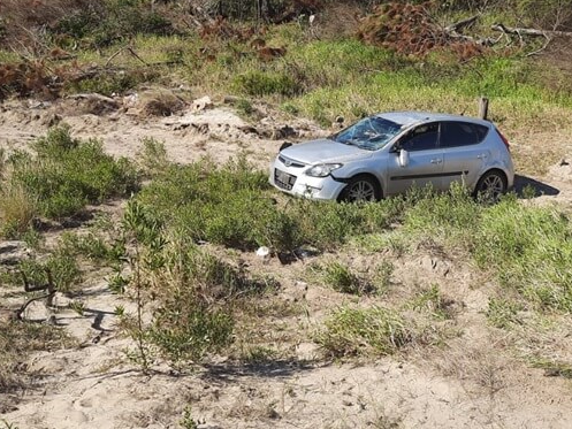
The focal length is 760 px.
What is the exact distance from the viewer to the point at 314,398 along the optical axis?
6443 millimetres

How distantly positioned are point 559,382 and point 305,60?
16952mm

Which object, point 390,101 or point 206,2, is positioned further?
point 206,2

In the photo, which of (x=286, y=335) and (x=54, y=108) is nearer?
(x=286, y=335)

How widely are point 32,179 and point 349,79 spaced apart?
1050cm

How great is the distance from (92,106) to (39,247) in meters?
8.88

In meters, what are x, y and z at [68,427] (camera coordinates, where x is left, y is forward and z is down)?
(1.60, 6.04, 1.60)

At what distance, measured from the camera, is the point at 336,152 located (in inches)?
444

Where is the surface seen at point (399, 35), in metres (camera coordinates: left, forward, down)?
(-3.71, 24.54, -5.85)

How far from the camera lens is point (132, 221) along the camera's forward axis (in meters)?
7.08

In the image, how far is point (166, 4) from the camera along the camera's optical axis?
1205 inches

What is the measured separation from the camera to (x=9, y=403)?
6.41 m

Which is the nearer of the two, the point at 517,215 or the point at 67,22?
the point at 517,215

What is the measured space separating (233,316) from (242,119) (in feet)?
30.0

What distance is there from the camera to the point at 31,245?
9.55m

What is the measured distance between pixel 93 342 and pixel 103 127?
10.1m

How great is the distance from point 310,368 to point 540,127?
11.0 metres

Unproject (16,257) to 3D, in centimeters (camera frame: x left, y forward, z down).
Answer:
(311, 952, 50)

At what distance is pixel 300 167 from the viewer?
11179 millimetres

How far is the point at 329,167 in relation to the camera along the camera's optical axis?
1088 cm

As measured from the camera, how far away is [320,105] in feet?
57.7

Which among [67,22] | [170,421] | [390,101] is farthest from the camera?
[67,22]

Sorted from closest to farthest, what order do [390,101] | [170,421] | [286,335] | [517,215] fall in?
[170,421]
[286,335]
[517,215]
[390,101]
